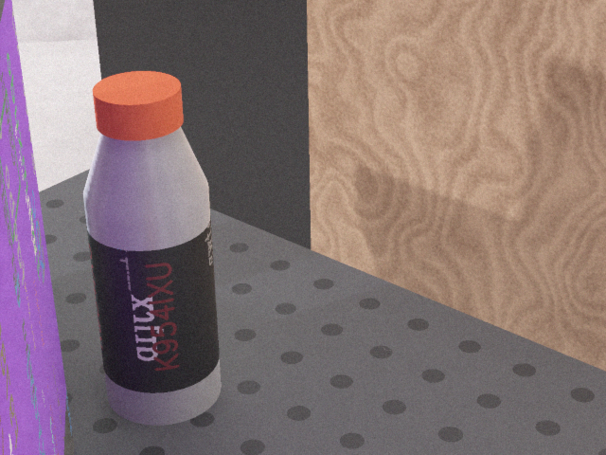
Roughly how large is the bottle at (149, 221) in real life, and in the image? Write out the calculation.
Physical size ≈ 13.2 cm
Opposite edges: (132, 72), (172, 423)
Size in the image = √((172 − 132)² + (423 − 72)²) = 353 px
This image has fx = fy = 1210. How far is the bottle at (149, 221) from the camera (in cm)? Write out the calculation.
Depth = focal length × physical size / size in the image = 1210 × 13.2 / 353 = 45.2 cm
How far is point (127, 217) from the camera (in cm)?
41.1
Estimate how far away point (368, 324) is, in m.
0.510
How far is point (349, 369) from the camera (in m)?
0.483
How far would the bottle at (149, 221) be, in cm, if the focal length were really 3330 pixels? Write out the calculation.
Depth = focal length × physical size / size in the image = 3330 × 13.2 / 353 = 124.5 cm
